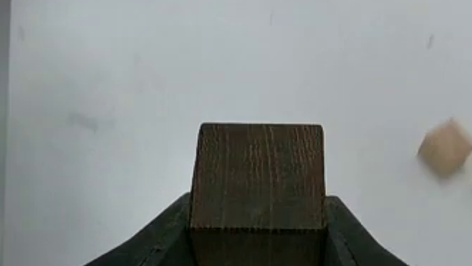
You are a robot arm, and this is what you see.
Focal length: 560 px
> I'd like to know the width of the small tan cube seen at (445, 150). Say it as you would aloud.
Four centimetres.
> Need depth of the dark brown block seen at (256, 225) from the camera. Say it as you would aloud.
Twelve centimetres.
> Estimate how far from the lens the small tan cube seen at (445, 150) is. Say it as you would aloud.
Forty-five centimetres.
